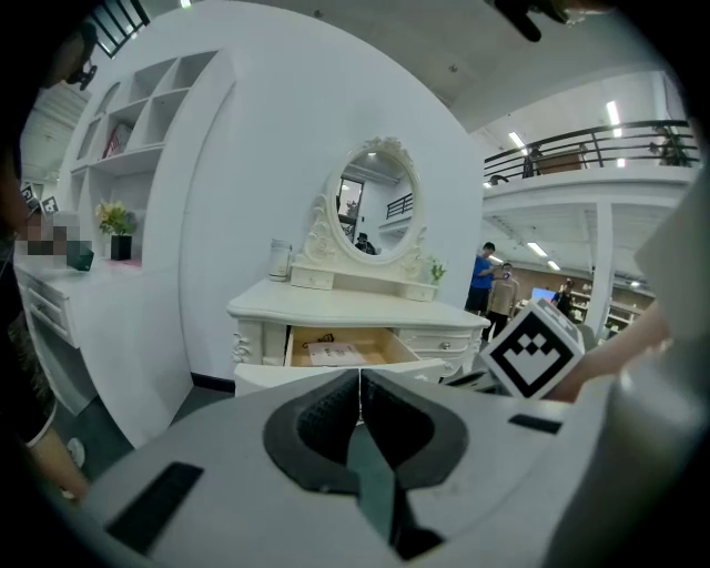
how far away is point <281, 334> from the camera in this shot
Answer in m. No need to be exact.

0.42 metres.

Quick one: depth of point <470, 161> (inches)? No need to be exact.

39 inches.

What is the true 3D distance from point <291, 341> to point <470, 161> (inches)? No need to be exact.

65 inches.

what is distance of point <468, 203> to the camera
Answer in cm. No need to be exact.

103 centimetres.

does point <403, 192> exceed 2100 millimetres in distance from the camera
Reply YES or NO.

NO.

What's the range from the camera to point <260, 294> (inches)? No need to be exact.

18 inches.

